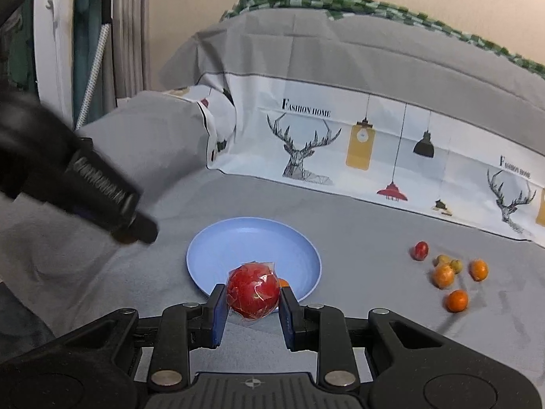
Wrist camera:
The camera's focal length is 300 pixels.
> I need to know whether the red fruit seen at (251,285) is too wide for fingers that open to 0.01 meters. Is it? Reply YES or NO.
YES
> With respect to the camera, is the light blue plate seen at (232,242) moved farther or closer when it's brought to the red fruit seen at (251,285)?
closer
